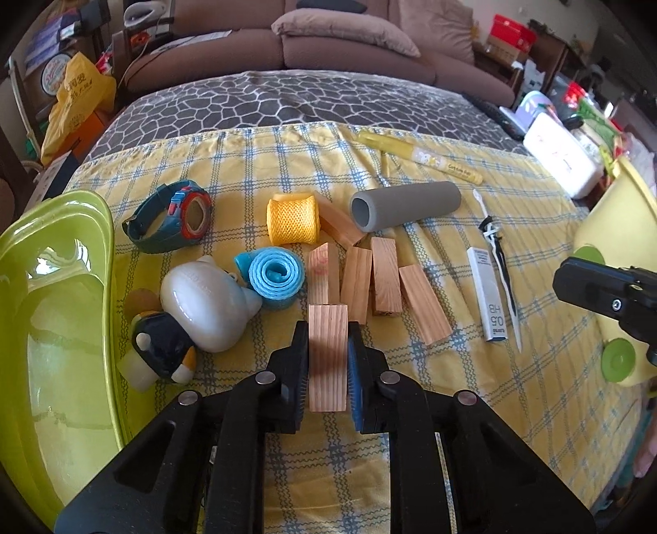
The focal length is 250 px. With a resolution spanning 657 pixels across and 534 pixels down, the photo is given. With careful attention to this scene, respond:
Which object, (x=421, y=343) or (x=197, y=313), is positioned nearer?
(x=197, y=313)

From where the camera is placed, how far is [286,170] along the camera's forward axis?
0.20 meters

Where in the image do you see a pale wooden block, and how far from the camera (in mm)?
[327, 370], 107 mm

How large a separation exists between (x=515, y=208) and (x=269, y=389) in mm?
305

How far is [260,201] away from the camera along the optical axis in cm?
17.9

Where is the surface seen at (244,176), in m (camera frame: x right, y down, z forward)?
(-0.067, -0.073, 0.192)

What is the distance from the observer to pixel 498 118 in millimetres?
387

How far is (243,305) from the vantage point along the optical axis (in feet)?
0.37

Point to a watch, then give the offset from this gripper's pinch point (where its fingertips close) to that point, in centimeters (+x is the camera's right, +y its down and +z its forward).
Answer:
(173,216), offset (-9.1, -6.4, -0.1)

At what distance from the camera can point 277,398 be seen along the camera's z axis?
74mm

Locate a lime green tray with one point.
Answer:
[49, 288]

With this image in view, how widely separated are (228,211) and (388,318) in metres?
0.13

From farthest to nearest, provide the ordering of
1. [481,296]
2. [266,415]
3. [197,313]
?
[481,296], [197,313], [266,415]

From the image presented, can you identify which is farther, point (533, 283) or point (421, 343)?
point (533, 283)

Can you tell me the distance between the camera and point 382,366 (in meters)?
0.09

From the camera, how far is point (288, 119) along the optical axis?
0.25 m

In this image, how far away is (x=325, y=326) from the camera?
0.11 metres

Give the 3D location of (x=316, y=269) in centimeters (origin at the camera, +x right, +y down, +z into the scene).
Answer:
(-0.6, 0.3, 14.1)

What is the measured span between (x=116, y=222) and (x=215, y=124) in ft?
0.52

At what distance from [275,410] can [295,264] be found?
6.9 cm
